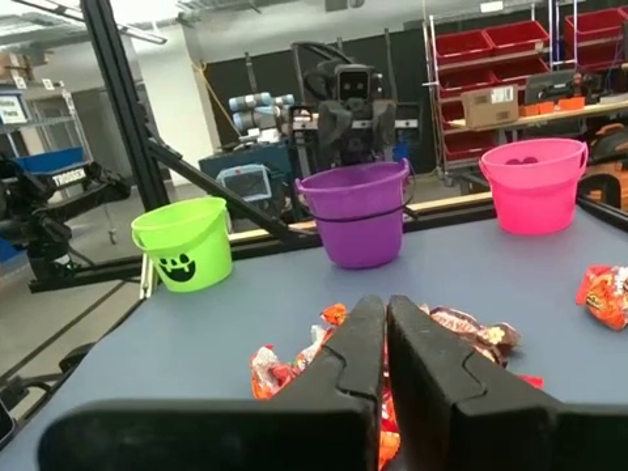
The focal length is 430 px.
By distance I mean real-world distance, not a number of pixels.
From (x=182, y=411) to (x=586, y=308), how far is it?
478mm

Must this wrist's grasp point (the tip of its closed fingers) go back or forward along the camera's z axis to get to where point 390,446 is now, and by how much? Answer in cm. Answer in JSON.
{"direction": "forward", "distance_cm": 17.5}

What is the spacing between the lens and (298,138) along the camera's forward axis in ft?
8.954

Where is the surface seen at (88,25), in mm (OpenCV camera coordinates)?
(-353, -330, 693)

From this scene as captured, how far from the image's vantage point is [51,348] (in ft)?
8.654

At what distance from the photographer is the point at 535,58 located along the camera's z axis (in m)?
4.248

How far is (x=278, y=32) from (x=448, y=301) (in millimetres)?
4848

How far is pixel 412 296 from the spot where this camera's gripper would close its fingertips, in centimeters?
42.0

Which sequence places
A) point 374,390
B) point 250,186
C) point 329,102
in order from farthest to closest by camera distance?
point 250,186 → point 329,102 → point 374,390

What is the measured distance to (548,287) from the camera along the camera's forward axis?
18.28 inches

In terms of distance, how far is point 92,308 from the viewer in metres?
2.865

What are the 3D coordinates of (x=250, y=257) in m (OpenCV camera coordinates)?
(-0.113, 0.039, 0.776)

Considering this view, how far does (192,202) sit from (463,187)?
7.080ft

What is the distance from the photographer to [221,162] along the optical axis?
2761 mm

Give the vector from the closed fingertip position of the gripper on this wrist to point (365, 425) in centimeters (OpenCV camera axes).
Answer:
(-1.5, -0.3, -7.3)

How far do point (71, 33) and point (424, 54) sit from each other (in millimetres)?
3650

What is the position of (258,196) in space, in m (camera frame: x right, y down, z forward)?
(-0.350, -0.247, 2.760)

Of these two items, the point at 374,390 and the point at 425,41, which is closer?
the point at 374,390

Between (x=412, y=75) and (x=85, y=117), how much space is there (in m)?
3.540

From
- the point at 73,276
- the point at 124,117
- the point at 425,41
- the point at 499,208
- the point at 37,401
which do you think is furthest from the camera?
the point at 425,41

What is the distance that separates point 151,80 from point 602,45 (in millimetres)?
4937

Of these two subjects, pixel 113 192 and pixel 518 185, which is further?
pixel 113 192

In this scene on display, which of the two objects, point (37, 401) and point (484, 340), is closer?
point (484, 340)

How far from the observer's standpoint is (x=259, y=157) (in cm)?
274.0

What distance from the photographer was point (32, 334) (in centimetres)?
287.3

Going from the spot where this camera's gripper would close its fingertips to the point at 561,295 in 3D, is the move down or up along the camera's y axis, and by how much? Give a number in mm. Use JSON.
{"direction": "down", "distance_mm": 46}

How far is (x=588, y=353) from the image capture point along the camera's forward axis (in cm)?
34.5
